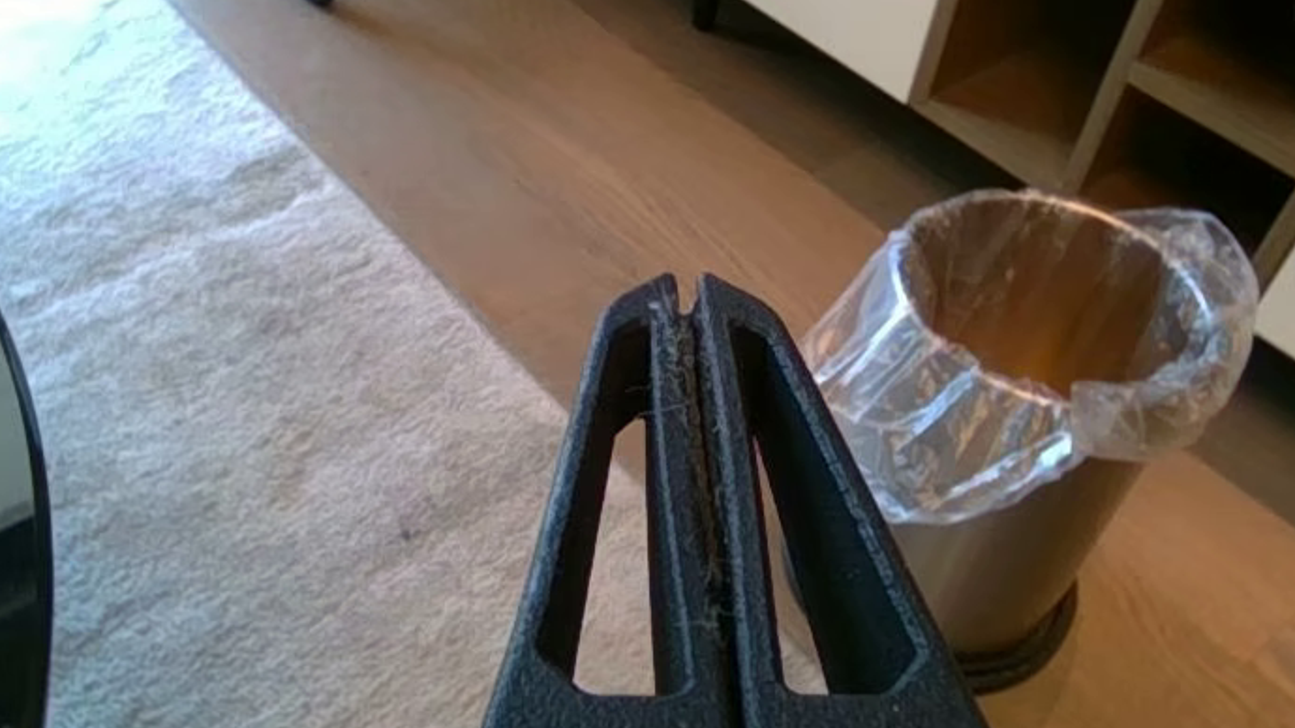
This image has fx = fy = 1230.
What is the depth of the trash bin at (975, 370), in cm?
75.2
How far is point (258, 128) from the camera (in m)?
1.32
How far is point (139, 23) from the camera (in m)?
1.44
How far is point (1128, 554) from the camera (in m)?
1.00
